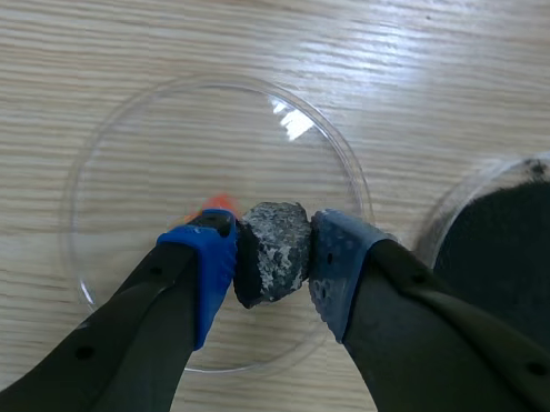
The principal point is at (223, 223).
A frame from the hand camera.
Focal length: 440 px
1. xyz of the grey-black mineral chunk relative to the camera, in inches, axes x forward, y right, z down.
(5.4, 0.6, 0.1)
